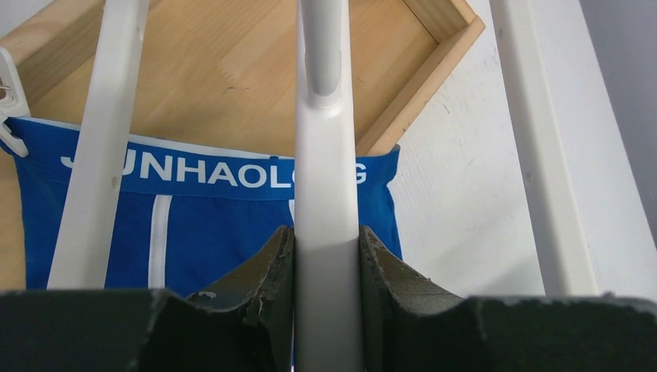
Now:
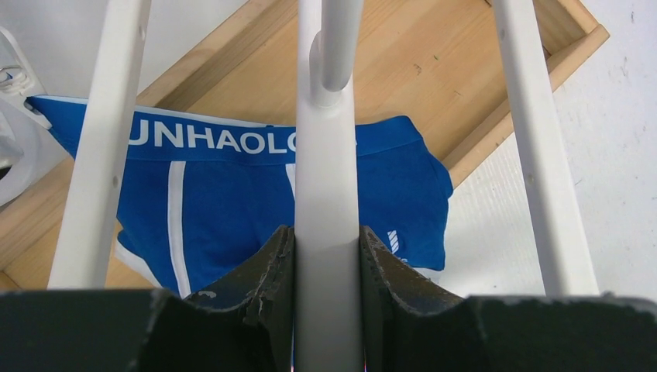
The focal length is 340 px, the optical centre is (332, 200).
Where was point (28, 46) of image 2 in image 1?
out of view
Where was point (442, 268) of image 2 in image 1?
hidden
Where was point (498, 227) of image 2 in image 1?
[409, 211]
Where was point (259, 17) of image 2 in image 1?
out of view
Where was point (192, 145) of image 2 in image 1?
moved
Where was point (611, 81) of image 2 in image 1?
[487, 69]
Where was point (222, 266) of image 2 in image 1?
hidden
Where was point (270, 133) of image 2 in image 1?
moved
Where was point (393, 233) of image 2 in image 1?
hidden
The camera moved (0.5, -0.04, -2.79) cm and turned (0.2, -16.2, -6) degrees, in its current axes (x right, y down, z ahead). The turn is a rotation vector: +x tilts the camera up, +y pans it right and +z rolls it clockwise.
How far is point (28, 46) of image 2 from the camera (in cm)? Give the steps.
In image 1: out of view, so can't triangulate
Depth by eye ≈ 30.8 cm
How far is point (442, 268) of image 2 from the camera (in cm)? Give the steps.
In image 1: hidden, so can't triangulate
Depth by eye ≈ 32.4 cm
